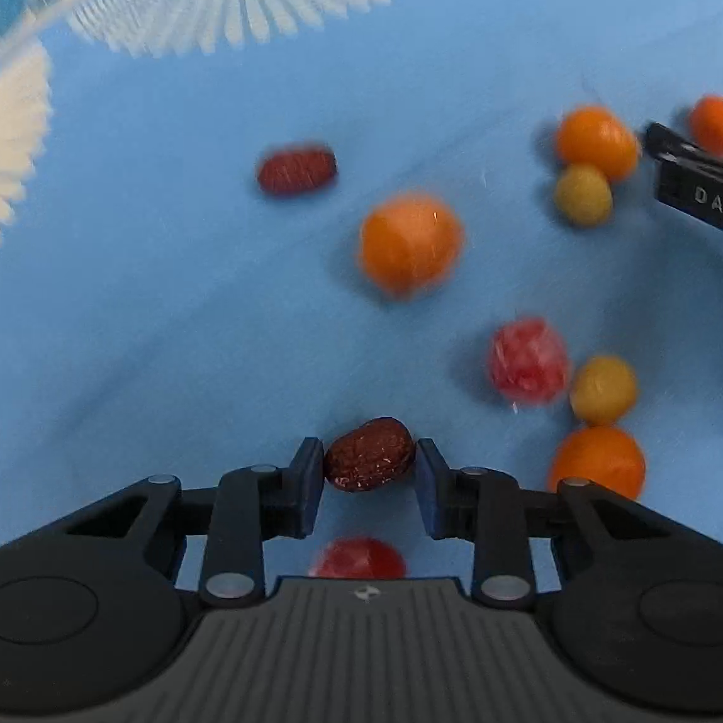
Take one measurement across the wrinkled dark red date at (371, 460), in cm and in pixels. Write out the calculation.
Actual span ≈ 2.0 cm
Opposite edges: (354, 428), (384, 485)
Span in pixels = √((384 − 354)² + (485 − 428)²) = 64 px
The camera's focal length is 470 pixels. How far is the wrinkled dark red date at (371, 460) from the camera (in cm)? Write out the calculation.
Distance = focal length × actual span / span in pixels = 470 × 2.0 / 64 = 14.7 cm
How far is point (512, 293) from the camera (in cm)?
17.4
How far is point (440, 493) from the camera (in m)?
0.10
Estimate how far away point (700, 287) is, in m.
0.17
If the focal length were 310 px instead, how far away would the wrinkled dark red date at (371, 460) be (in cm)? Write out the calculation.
Distance = focal length × actual span / span in pixels = 310 × 2.0 / 64 = 9.7 cm
